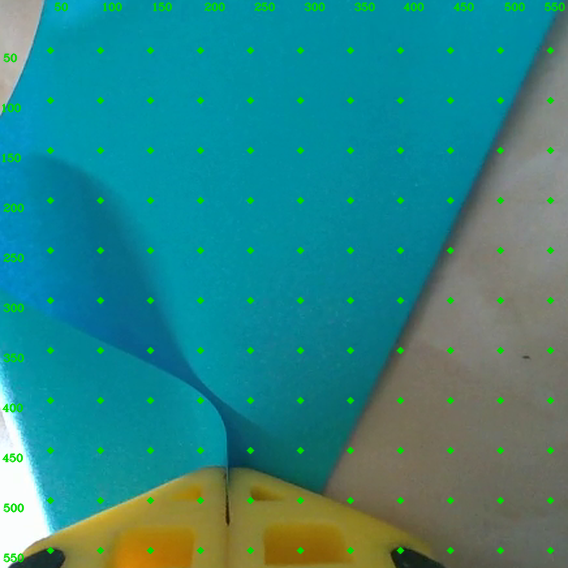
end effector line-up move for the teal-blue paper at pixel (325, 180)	Right: 15 mm / up: 56 mm.
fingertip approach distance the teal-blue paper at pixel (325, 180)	7 mm.
